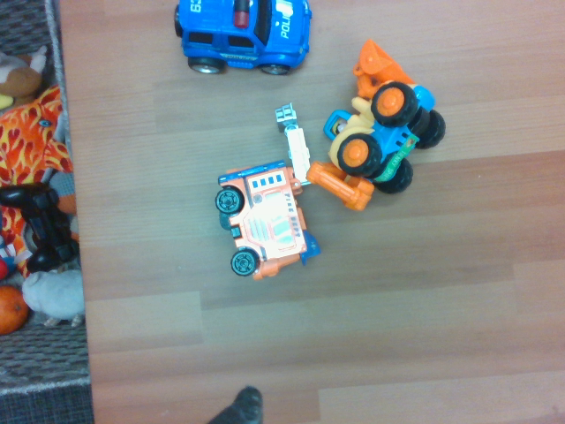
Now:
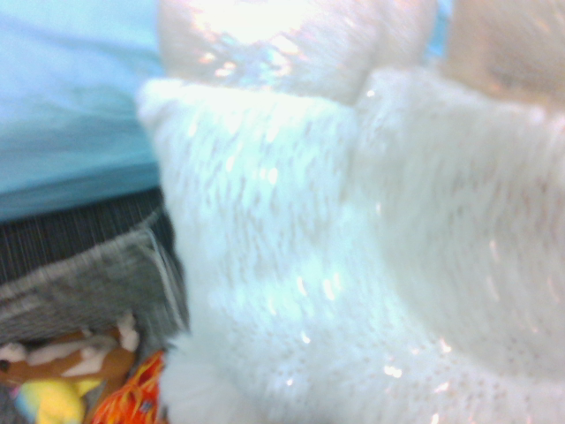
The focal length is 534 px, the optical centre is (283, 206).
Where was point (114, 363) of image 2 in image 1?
[20, 79]
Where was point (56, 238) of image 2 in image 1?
out of view
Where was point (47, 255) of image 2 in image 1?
out of view
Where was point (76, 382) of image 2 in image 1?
out of view
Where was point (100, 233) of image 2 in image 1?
out of view
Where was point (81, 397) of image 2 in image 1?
out of view
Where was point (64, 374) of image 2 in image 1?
out of view
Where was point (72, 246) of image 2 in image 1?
out of view
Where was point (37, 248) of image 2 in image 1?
out of view
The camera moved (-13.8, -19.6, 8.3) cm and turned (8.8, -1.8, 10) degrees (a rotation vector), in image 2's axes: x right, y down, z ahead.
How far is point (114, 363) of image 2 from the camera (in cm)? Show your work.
Same point in image 1: (20, 79)
Lens distortion: small
Without the rotation = (20, 79) rotated by (-8.8, 1.8, -10) degrees = (34, 208)
Disparity in y = 208 - 363 = -155 px
Pixels from centre = 208 - 206 = 2 px
Depth = (focal length · move down - pixels from centre · move ahead) / disparity = (534 · (-19.6) - 2 · 8.3) / (-155) = (-10466.4 - 16.6) / (-155) = -10483 / (-155) = 67.6 cm
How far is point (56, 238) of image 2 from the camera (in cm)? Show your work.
Same point in image 1: out of view, so can't triangulate
Depth by eye ≈ 64.8 cm
